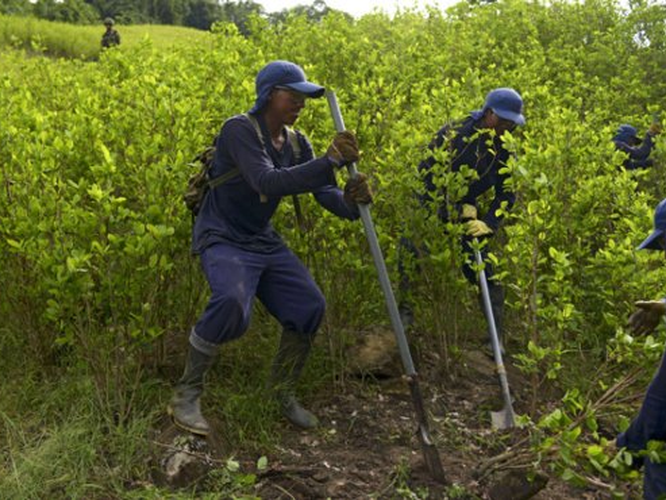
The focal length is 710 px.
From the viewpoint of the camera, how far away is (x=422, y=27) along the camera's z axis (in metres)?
11.4

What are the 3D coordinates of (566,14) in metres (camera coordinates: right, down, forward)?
(3.80, -3.84, 11.60)

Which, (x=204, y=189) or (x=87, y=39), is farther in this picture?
(x=87, y=39)

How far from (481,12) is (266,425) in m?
9.29

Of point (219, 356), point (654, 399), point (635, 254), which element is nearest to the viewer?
point (654, 399)

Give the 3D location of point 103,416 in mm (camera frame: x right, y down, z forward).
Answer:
(-1193, 867, 3675)

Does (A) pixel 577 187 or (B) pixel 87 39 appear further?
(B) pixel 87 39

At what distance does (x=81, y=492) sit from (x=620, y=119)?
7976mm

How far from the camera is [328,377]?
4.33 meters

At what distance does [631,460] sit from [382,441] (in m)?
1.57

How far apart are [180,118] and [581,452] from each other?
9.00ft

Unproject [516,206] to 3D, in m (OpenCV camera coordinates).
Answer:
(1.04, -0.25, 4.02)

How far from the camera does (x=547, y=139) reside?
15.4 ft

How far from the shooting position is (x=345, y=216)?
3.78 meters

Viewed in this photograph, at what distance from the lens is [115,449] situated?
350 centimetres

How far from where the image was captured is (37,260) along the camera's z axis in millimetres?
3812

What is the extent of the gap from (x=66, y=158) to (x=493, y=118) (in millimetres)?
2745

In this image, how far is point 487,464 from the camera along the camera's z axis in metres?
3.38

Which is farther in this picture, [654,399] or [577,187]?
[577,187]

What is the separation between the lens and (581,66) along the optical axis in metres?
9.80

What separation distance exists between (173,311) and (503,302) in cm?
226

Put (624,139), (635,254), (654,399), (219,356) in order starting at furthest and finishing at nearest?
(624,139), (219,356), (635,254), (654,399)

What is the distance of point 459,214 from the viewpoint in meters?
4.50
